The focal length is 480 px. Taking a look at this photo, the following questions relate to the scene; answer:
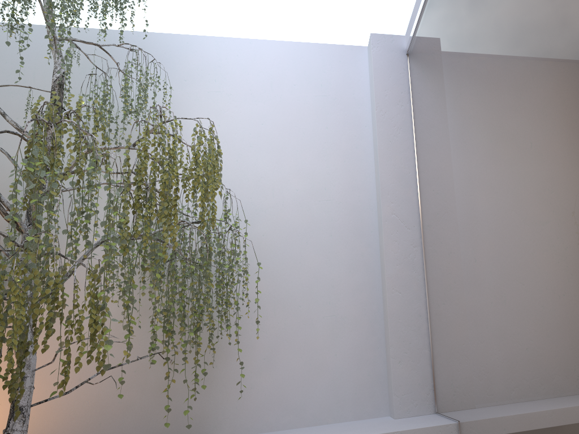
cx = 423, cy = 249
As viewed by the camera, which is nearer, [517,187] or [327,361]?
[517,187]

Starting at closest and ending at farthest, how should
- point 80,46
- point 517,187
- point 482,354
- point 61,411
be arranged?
point 517,187 → point 482,354 → point 61,411 → point 80,46

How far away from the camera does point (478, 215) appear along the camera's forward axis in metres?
2.42

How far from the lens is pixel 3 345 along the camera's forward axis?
115 inches

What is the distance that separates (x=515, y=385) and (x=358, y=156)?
2.36 metres

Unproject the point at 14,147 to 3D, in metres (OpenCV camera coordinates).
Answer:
(-2.75, -0.68, 3.19)

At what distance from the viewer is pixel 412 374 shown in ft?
10.8

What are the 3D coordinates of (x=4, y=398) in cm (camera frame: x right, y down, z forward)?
(-252, 90, 287)

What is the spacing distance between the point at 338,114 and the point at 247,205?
39.7 inches

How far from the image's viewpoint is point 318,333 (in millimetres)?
3389

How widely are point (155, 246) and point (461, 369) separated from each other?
1762 millimetres

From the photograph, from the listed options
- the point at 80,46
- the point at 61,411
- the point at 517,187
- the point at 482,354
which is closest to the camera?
the point at 517,187

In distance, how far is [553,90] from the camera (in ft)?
5.52

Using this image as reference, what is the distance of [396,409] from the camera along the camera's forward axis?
10.6 feet

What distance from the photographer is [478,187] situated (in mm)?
2405

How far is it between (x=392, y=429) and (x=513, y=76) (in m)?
2.03

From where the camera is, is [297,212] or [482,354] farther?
[297,212]

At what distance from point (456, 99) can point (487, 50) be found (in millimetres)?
478

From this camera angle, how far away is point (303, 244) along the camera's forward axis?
11.5 ft

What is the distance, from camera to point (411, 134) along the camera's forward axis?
3703 millimetres

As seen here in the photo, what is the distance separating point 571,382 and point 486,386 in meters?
0.81

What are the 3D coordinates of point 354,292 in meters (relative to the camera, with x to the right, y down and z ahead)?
(-0.50, 0.32, 3.51)
